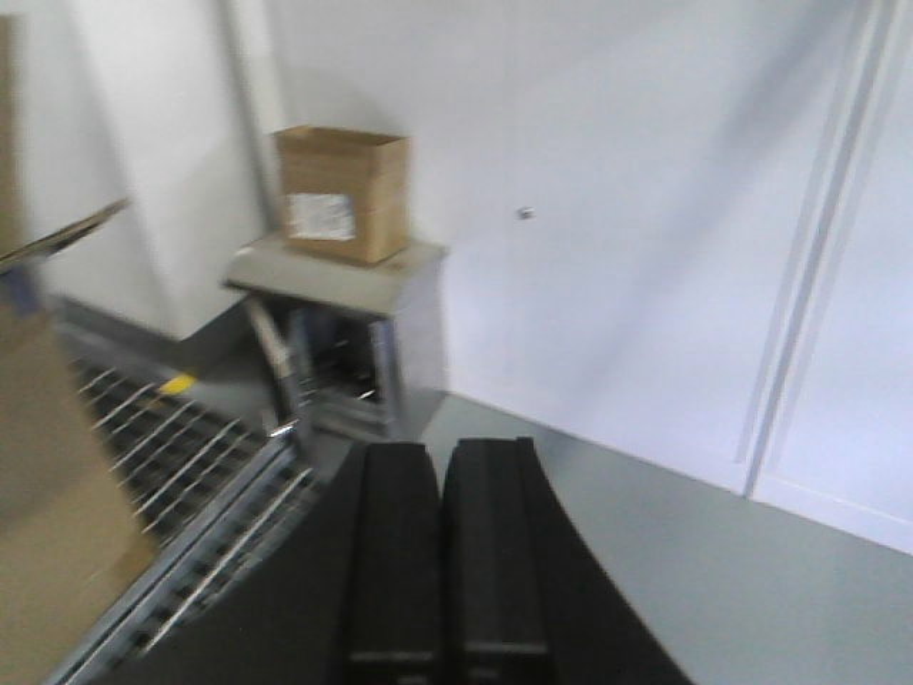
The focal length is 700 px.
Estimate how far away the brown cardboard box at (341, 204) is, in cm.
137.8
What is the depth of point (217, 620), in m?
0.073
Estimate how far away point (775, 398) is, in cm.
115.2
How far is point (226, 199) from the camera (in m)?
1.609
